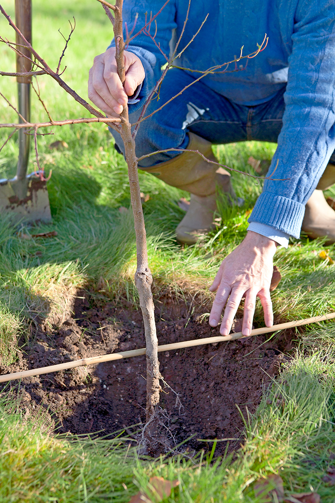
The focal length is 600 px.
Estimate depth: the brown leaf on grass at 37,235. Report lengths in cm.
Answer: 178.3 centimetres.
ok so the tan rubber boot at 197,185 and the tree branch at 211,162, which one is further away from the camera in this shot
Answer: The tan rubber boot.
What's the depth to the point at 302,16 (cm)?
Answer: 143.3 centimetres.
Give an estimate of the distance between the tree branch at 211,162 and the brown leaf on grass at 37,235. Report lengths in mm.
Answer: 736 millimetres.
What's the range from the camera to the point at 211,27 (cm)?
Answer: 159.1 centimetres.
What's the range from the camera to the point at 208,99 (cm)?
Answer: 167.9 centimetres.
